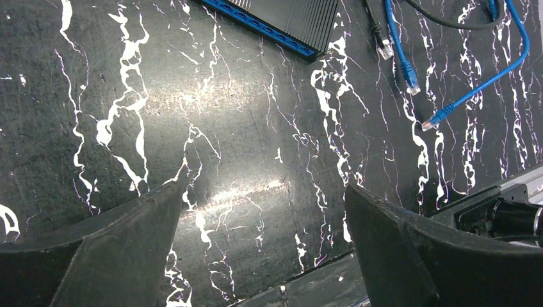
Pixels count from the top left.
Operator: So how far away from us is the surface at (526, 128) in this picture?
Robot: 502 mm.
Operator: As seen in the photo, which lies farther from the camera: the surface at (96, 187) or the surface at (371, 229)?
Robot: The surface at (96, 187).
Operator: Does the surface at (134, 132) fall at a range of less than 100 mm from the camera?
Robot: No.
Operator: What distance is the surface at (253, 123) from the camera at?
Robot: 277 mm.
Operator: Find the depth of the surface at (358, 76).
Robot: 334 mm.
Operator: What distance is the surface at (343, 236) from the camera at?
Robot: 326 mm.
